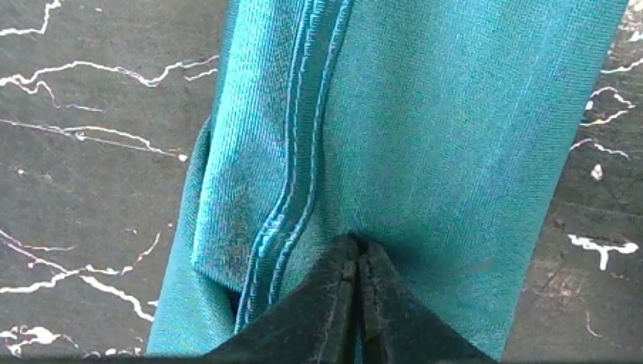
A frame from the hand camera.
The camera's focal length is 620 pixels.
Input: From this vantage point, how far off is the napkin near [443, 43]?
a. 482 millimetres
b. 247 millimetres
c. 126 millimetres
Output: c
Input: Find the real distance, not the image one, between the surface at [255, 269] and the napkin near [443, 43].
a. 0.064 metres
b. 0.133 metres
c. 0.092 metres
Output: a
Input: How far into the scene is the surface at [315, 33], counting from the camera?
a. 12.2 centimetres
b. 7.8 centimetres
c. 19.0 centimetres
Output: a
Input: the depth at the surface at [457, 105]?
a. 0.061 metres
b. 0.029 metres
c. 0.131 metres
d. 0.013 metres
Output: c
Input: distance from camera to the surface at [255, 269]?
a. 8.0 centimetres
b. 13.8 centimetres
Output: b
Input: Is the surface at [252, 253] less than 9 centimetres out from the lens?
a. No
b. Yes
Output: a
